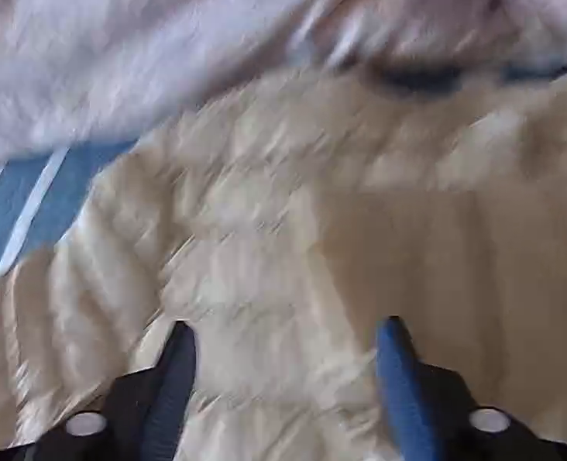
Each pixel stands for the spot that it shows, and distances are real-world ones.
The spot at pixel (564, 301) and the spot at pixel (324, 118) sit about 6 inches from each other.
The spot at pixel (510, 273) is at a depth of 8 inches.
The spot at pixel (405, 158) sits 9 inches from the camera.
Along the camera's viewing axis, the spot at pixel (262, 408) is 8 inches out.
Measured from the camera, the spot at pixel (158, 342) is 10 inches away.
